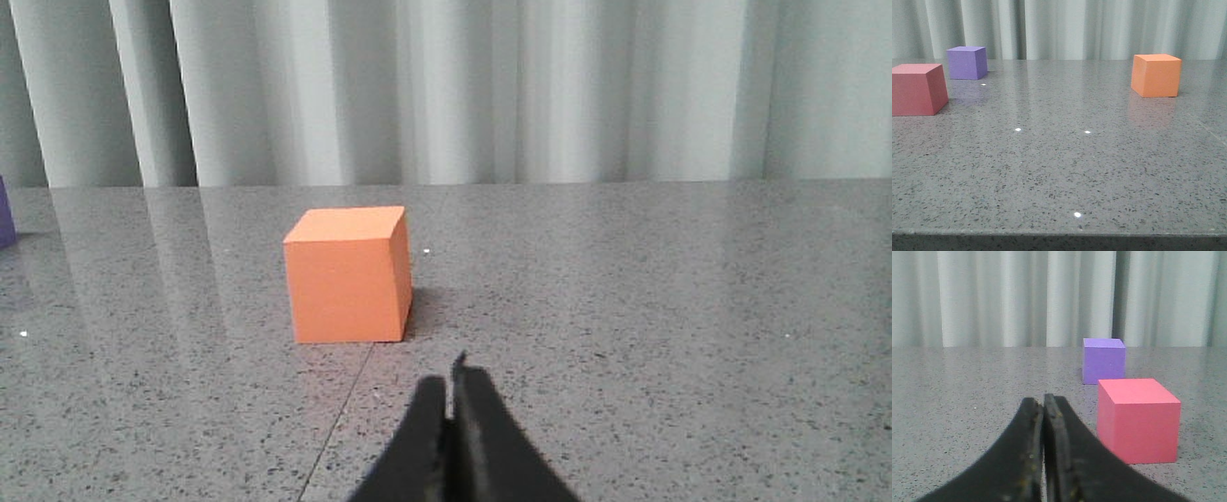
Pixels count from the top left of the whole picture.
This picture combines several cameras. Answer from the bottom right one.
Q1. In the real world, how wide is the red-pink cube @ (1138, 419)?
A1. Around 3 inches

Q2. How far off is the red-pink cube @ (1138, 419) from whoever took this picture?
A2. Around 11 inches

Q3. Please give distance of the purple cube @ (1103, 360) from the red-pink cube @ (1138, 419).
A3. Around 8 inches

